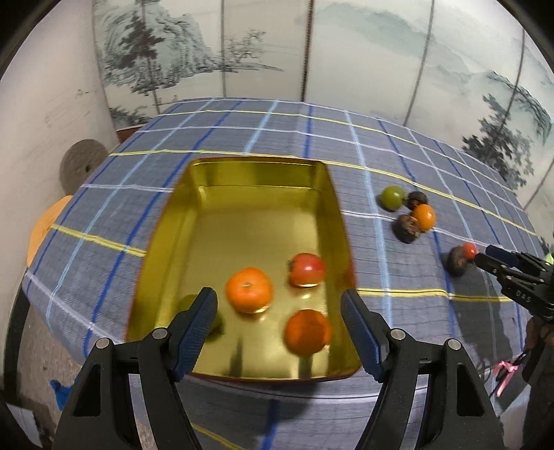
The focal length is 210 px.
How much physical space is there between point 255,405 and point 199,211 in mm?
224

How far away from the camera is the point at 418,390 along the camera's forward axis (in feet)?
0.425

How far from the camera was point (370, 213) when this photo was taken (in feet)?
0.885

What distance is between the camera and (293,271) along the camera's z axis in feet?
0.617

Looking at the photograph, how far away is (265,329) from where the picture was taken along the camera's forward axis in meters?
0.175

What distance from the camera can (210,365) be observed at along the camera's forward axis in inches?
5.96

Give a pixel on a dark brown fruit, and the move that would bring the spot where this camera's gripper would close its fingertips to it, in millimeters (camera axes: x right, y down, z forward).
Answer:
(457,263), offset (231, 3, 68)

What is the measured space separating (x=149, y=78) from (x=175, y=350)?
4.948 ft

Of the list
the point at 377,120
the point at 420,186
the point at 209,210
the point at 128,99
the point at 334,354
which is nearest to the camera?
the point at 334,354

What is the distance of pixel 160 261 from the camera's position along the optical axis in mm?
185

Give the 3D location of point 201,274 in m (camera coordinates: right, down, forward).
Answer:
(-0.078, 0.041, 0.204)

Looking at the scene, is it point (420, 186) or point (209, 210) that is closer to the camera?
point (209, 210)

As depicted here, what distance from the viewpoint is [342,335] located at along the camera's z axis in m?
0.170

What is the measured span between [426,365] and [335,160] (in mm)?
341

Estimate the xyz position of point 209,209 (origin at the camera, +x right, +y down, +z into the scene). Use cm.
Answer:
(-8.6, -3.1, 25.8)

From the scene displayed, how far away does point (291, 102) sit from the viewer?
21.10 inches

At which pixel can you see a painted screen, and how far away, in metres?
(312, 52), 0.620 metres

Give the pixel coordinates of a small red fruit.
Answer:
[469, 249]

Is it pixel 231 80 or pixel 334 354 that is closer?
pixel 334 354

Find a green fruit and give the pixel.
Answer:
(189,305)
